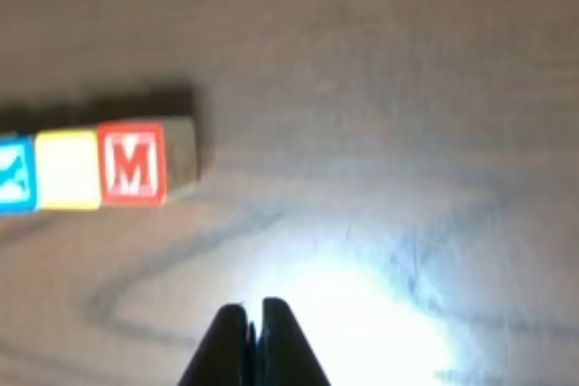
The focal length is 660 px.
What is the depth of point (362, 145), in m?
0.256
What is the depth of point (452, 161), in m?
0.244
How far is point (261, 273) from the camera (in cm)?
27.6
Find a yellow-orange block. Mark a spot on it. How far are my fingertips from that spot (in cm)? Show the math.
Where the fingertips would meet: pixel (240, 357), depth ≈ 9.5 cm
Yellow-orange block: pixel (70, 187), depth ≈ 27.0 cm
Forward = object depth − fingertip depth = 27.0 − 9.5 = 17.5 cm
Right of the fingertips ≈ -7.0 cm
Down from the fingertips ≈ -0.5 cm
Straight-line distance = √(forward² + right² + down²) = √(17.5² + (-7.0)² + (-0.5)²) = 18.9 cm
